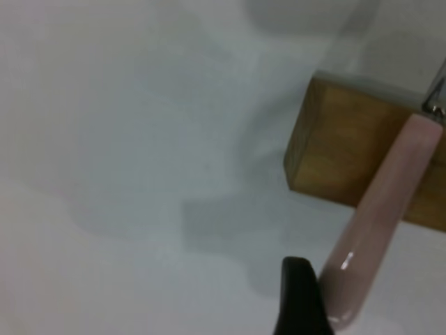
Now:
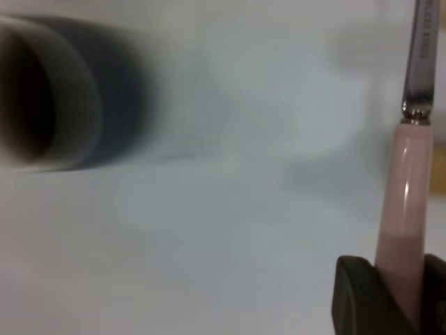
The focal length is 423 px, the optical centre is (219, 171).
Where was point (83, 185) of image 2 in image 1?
out of view
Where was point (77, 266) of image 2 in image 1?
out of view
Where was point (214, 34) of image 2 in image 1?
out of view
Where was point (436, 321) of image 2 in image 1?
on the gripper
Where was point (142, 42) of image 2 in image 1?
out of view
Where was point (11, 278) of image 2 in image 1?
out of view
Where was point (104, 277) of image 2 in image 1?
out of view
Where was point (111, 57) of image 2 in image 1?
out of view
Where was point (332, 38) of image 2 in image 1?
out of view
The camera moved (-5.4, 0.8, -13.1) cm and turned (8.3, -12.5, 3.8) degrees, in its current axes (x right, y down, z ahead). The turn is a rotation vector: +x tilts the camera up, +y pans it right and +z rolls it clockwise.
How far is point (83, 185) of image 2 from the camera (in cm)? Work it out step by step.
In image 1: out of view, so can't triangulate
Depth ≈ 34.5 cm
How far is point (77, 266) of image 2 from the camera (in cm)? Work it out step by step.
In image 1: out of view, so can't triangulate
Depth ≈ 36.8 cm
